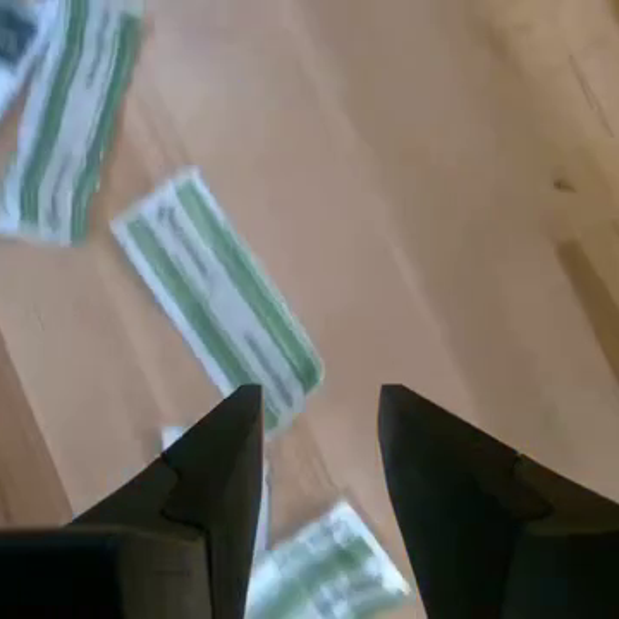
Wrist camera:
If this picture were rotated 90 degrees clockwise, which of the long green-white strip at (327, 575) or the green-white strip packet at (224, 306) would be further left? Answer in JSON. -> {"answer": "the long green-white strip"}
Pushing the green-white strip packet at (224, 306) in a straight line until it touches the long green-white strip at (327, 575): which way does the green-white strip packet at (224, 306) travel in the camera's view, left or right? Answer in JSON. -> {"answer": "right"}
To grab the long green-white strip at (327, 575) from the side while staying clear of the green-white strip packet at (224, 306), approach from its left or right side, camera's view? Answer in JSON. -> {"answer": "right"}
